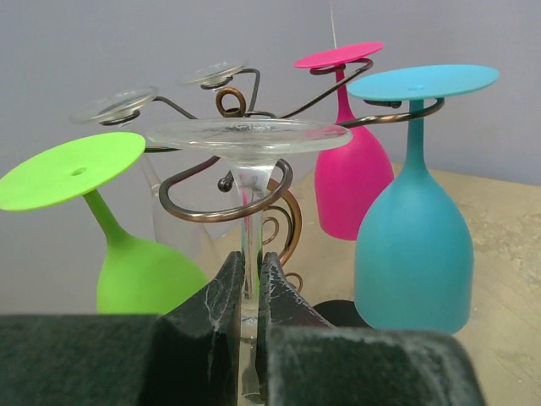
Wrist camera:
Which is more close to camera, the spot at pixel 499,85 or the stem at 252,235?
The stem at 252,235
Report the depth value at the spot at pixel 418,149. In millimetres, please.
192 millimetres
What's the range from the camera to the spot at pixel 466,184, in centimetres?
66.5 centimetres
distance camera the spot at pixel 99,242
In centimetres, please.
53.3 centimetres
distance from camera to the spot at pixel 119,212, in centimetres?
54.7 centimetres
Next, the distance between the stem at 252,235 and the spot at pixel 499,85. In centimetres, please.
69.5 centimetres
